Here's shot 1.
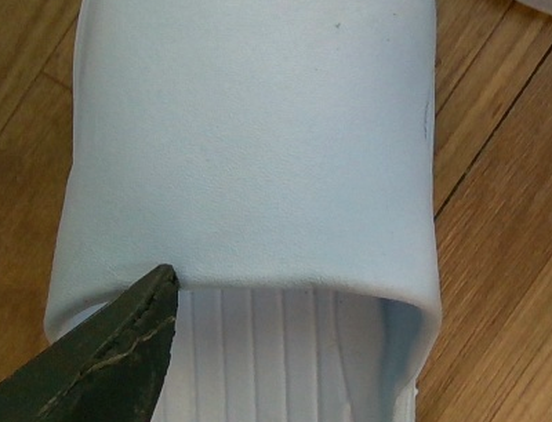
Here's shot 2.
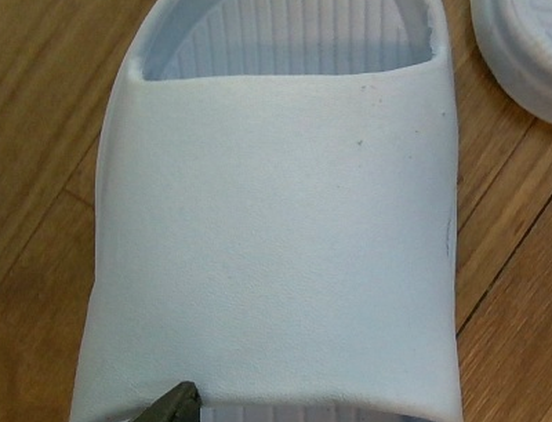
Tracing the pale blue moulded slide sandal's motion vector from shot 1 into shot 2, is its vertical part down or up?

Down.

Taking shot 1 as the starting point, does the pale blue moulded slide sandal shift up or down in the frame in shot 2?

Down.

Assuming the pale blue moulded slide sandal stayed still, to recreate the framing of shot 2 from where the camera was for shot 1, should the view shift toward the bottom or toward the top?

Toward the top.

